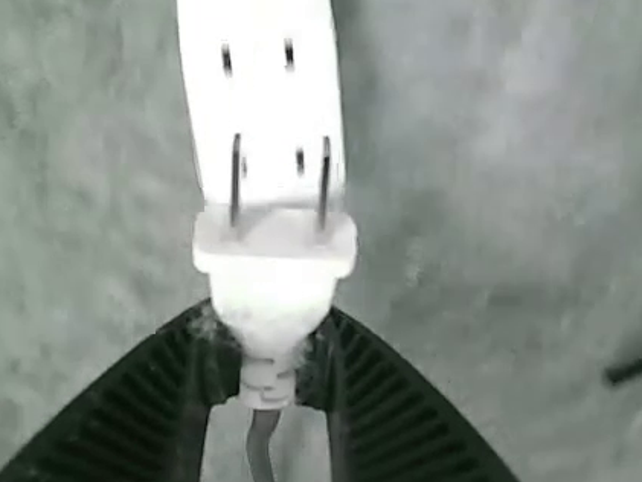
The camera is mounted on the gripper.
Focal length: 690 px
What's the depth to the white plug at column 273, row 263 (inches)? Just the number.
4.7

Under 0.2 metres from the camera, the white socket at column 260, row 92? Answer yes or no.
Yes.

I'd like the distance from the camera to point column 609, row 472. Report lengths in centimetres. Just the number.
20.3

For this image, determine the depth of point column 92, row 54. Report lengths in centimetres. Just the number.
14.7

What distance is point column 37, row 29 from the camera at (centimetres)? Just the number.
14.5

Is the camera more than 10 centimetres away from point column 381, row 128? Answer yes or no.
Yes.

